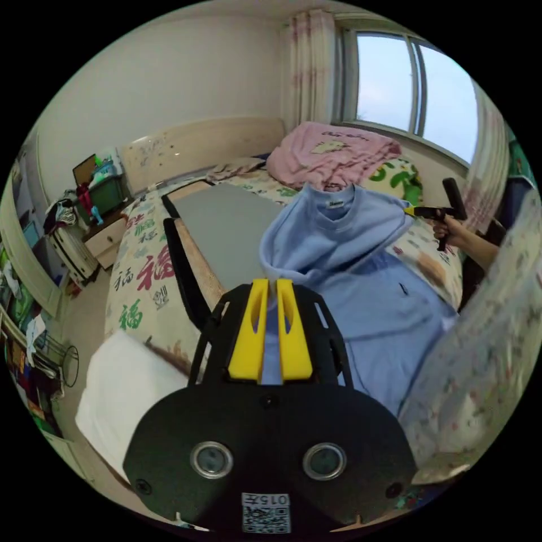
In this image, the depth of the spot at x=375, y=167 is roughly 72.2 centimeters.
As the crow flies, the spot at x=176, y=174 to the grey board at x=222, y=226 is 137.9 centimeters.
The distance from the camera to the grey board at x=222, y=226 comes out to 64.8 centimeters.
